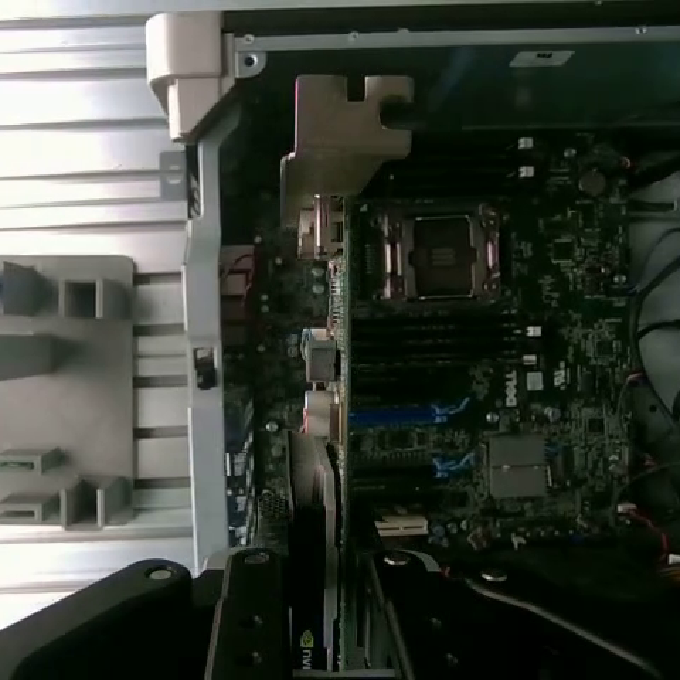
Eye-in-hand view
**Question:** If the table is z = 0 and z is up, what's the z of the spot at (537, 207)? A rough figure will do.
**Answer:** 0 cm

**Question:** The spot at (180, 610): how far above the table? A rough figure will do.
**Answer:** 33 cm

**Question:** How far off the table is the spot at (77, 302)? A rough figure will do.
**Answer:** 4 cm

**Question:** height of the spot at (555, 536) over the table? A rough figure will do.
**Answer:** 0 cm

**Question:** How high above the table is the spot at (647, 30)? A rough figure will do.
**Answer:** 15 cm

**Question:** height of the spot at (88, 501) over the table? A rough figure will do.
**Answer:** 2 cm

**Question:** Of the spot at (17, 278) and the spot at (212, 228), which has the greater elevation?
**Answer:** the spot at (212, 228)

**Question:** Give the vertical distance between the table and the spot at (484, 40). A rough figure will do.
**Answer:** 15 cm

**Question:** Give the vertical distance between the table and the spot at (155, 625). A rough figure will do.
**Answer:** 33 cm

